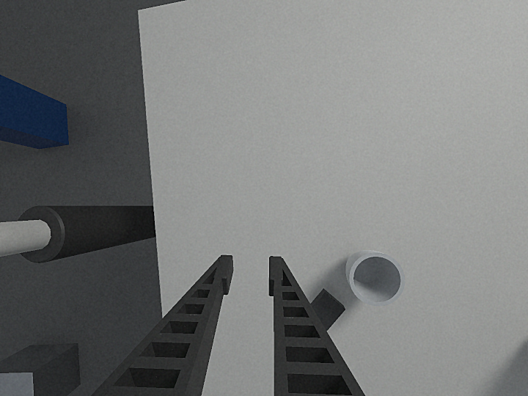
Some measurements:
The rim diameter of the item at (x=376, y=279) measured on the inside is 5.3 centimetres.
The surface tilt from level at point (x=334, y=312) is 0 deg.
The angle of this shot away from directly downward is 7 deg.
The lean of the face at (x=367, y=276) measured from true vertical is 90 deg.
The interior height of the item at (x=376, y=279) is 4.8 centimetres.
